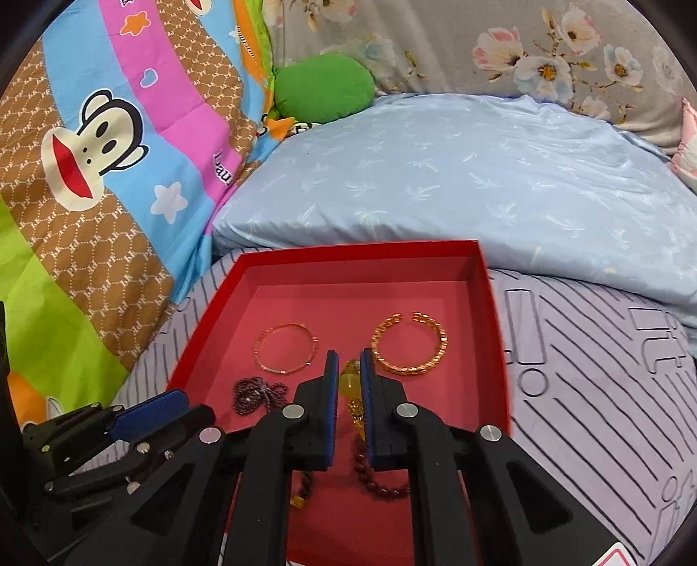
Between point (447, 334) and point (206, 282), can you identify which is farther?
point (206, 282)

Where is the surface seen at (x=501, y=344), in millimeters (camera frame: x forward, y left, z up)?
(142, -91, -31)

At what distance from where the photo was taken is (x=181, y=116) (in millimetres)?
335

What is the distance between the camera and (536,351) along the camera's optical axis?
177 millimetres

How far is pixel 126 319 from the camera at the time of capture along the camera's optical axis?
26.1 cm

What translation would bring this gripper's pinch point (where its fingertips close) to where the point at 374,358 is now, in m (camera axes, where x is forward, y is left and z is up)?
(0.080, -0.019, -0.015)

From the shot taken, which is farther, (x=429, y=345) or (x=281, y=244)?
(x=281, y=244)

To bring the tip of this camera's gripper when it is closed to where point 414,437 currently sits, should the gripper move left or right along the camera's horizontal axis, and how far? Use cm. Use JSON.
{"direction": "right", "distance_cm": 1.7}

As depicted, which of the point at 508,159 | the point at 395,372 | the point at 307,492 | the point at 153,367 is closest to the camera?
the point at 307,492

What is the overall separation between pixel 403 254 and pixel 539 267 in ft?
0.457

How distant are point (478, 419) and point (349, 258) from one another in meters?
0.177

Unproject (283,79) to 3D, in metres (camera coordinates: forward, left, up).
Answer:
(0.643, 0.213, 0.683)

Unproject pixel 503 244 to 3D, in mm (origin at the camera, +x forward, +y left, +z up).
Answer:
(229, -149, 48)

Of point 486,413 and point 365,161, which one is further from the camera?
point 365,161

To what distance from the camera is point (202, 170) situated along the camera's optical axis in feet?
1.186

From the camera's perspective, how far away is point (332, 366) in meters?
0.107

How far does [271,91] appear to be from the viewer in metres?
0.617

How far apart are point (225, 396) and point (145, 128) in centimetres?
43.7

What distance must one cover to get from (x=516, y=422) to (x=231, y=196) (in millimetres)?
509

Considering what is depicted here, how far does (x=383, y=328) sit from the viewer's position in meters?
0.226

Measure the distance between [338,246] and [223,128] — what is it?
1.245 ft

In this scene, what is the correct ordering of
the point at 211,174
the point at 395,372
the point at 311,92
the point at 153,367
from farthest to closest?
the point at 311,92, the point at 211,174, the point at 153,367, the point at 395,372

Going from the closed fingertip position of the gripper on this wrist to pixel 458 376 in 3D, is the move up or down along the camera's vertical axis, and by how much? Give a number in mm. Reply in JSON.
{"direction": "down", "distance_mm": 26}

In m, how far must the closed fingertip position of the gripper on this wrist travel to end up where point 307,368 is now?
0.101

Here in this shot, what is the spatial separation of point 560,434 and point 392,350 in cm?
15.4

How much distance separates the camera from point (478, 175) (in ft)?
1.036

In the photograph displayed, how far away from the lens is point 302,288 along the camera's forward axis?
0.929ft
